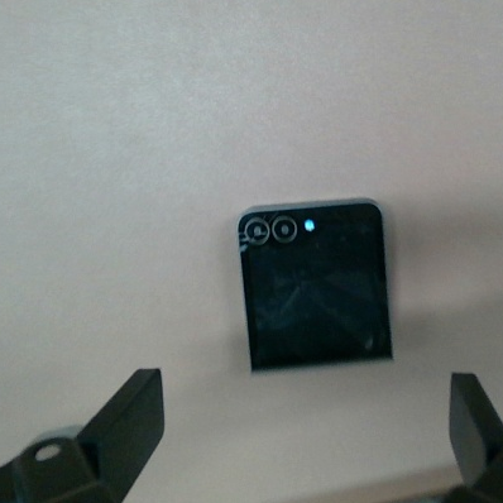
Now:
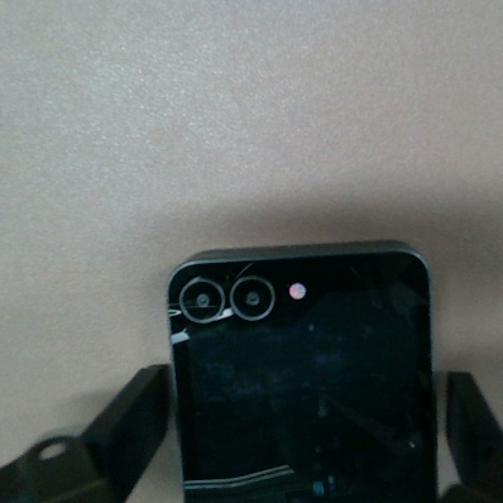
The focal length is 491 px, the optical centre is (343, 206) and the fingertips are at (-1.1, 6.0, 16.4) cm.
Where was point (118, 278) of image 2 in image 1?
[204, 223]
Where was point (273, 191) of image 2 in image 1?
[293, 171]
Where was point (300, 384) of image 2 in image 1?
[311, 277]
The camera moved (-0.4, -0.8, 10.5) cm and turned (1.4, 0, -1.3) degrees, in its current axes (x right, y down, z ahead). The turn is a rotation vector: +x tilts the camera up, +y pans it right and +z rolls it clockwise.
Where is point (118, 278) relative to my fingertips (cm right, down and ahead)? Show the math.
Same point in image 1: (204, 223)
Lens distortion: small
Without the rotation = (204, 223) rotated by (-1.4, 0, 1.3) degrees = (203, 232)
Parallax in x = 203 - 118 = 85 px
Pixels from centre = 203 - 343 = -140 px
Depth = (focal length * move right - pixels from centre * move ahead) / parallax = (491 * (-0.4) - (-140) * 10.5) / 85 = (-196.4 - (-1470)) / 85 = 1273.6 / 85 = 15.0 cm
Right of the camera = (x - centre x) * depth / focal length = (118 - 343) * 15.0 / 491 = -6.9 cm
Down from the camera = (y - centre y) * depth / focal length = (278 - 206) * 15.0 / 491 = 2.2 cm
From the fingertips = (right, down, depth) - fingertips = (-6.9, 2.2, 15.0) - (-1.1, 6.0, 16.4) = (-5.8, -3.8, -1.4) cm
Between the fingers? no
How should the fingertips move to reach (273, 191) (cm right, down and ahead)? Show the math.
Same point in image 1: (293, 171)
Lens distortion: small
Without the rotation = (293, 171) rotated by (-1.4, 0, 1.3) degrees = (294, 182)
Parallax in x = 294 - 273 = 21 px
Pixels from centre = 294 - 343 = -49 px
Depth = (focal length * move right - pixels from centre * move ahead) / parallax = (491 * (-0.4) - (-49) * 10.5) / 21 = (-196.4 - (-514.5)) / 21 = 318.1 / 21 = 15.1 cm
Right of the camera = (x - centre x) * depth / focal length = (273 - 343) * 15.1 / 491 = -2.2 cm
Down from the camera = (y - centre y) * depth / focal length = (191 - 206) * 15.1 / 491 = -0.5 cm
From the fingertips = (right, down, depth) - fingertips = (-2.2, -0.5, 15.1) - (-1.1, 6.0, 16.4) = (-1.1, -6.5, -1.3) cm
Between the fingers? no
